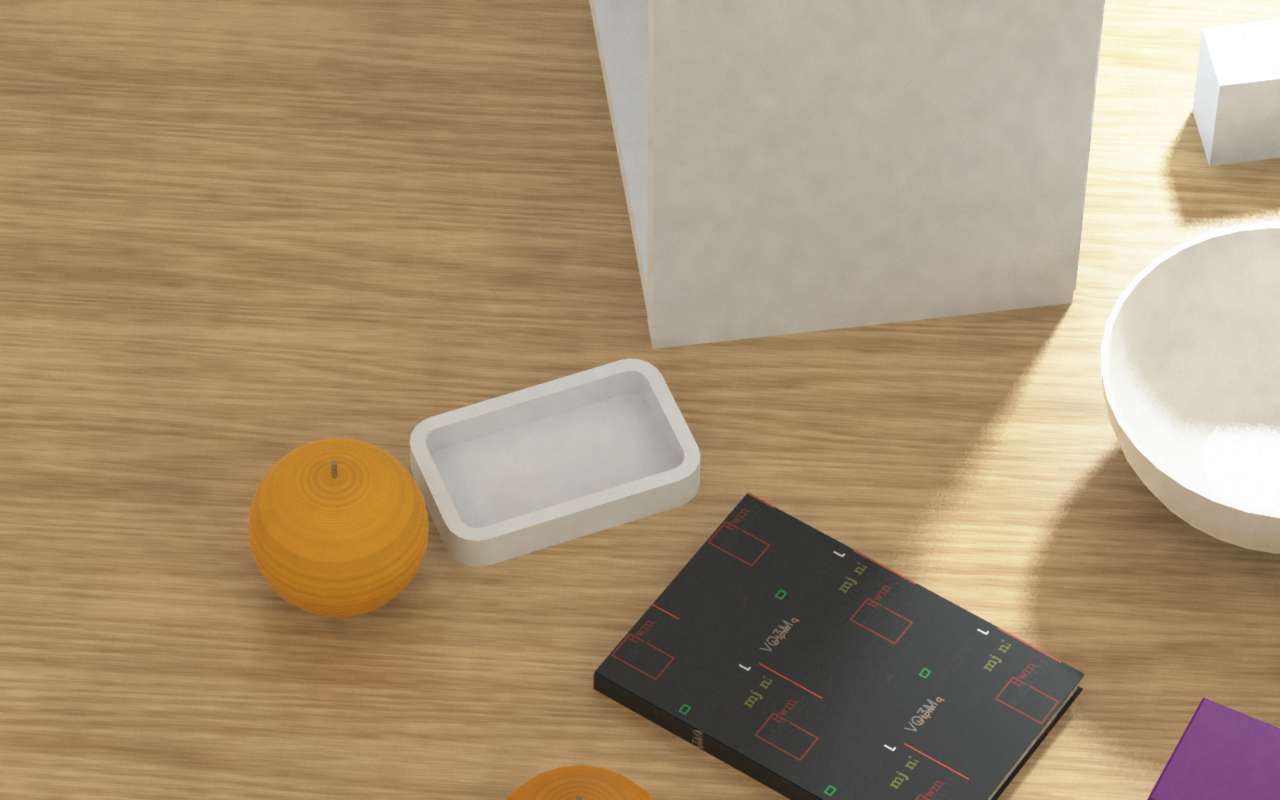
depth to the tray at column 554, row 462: 2.41m
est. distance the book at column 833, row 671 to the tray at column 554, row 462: 0.18m
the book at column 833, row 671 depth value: 2.32m
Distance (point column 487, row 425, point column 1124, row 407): 0.29m
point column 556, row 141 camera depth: 2.54m
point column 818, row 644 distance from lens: 2.33m
